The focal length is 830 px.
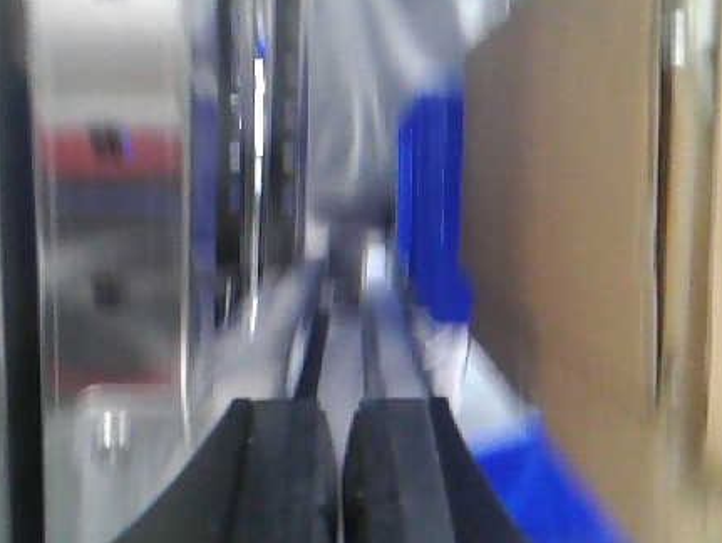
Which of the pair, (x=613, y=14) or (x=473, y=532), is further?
(x=613, y=14)

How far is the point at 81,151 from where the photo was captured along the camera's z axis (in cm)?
24.7

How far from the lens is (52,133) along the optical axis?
245mm

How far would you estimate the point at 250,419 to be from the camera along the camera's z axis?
0.098m

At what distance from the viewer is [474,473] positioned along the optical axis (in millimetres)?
91

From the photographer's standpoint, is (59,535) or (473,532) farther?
(59,535)

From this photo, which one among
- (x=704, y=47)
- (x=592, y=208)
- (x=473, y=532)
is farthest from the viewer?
(x=592, y=208)

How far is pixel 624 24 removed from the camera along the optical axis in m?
0.246

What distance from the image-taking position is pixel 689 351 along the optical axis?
22.5cm

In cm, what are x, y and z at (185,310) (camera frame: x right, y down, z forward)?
(-5.6, 1.3, 26.3)

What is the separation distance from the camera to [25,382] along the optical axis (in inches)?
10.53

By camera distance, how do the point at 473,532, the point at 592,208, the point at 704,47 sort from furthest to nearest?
the point at 592,208 → the point at 704,47 → the point at 473,532

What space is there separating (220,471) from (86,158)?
0.596 ft

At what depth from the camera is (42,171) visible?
0.249 m

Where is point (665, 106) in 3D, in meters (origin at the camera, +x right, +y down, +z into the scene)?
(0.081, -0.044, 0.224)

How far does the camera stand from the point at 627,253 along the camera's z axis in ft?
0.821

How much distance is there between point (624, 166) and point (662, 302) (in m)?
0.043

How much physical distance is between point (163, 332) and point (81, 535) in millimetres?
76

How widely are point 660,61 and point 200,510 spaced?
188mm

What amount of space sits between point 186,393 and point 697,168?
0.541 ft

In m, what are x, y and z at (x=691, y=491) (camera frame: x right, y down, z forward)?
(0.088, 0.059, 0.232)

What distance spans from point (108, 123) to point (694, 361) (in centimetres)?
17.8
